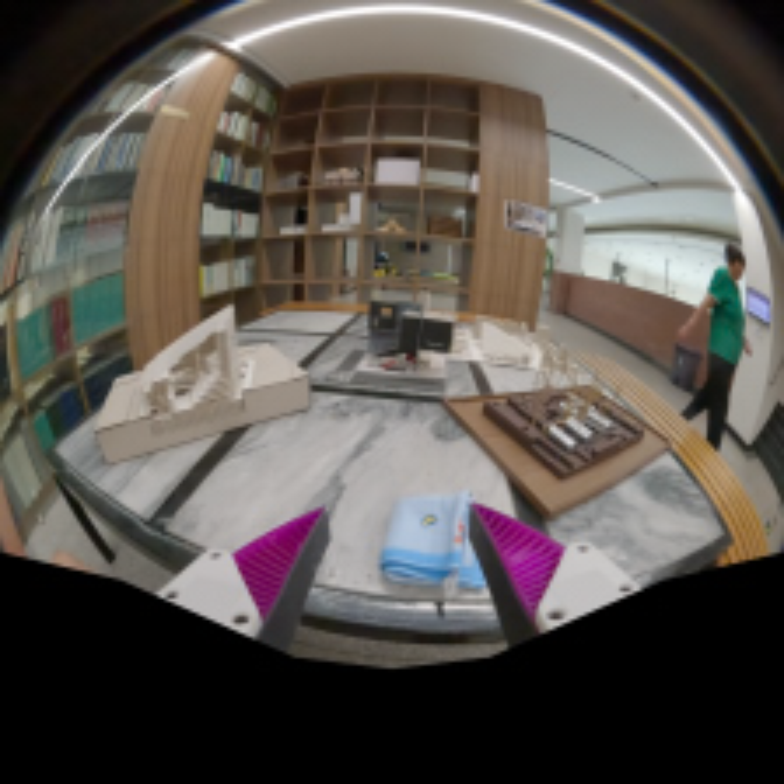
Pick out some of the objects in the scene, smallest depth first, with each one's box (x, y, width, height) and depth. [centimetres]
1. blue folded cloth: [382, 494, 104, 94], 37.4 cm
2. brown wooden board: [444, 396, 224, 122], 47.3 cm
3. white architectural model: [94, 304, 214, 158], 57.6 cm
4. brown architectural model: [483, 388, 161, 92], 60.5 cm
5. black box: [399, 315, 56, 42], 89.5 cm
6. black box: [368, 301, 52, 53], 103.2 cm
7. white architectural model: [476, 318, 66, 50], 126.8 cm

